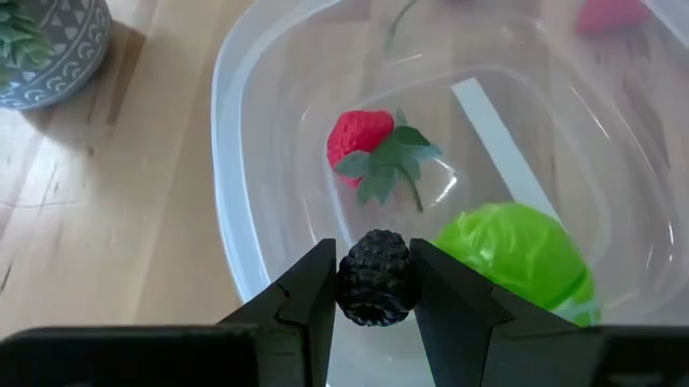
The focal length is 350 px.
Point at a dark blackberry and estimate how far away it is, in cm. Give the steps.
Location: (376, 276)
Opposite edges: (377, 229), (377, 326)
Apparent size = 326 - 229 = 97 px
Real size: about 2.7 cm
Depth = focal length * real size / apparent size = 350 * 2.7 / 97 = 9.7 cm
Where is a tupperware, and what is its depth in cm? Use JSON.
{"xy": [248, 161], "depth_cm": 17.3}
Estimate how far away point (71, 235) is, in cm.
17.5
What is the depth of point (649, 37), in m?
0.157
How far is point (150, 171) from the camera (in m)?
0.179
